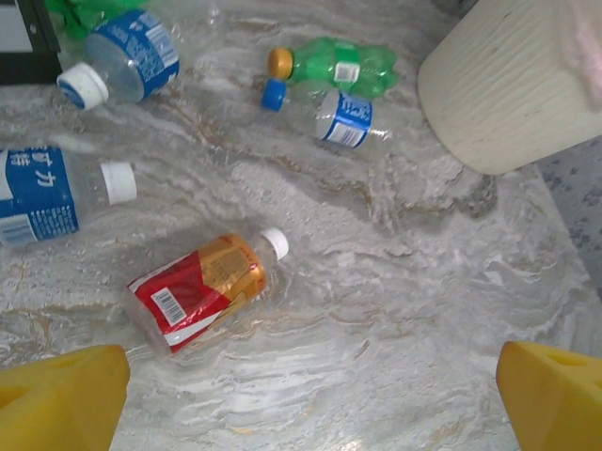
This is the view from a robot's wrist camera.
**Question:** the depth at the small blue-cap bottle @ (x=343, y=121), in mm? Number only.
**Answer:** 384

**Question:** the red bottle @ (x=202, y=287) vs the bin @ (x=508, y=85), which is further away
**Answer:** bin

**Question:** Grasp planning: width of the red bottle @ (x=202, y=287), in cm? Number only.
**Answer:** 5.4

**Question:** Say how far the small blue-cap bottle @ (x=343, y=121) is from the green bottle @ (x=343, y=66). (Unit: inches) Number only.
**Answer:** 2.7

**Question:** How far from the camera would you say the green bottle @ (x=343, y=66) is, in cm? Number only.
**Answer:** 40.2

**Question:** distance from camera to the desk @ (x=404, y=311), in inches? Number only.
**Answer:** 16.0

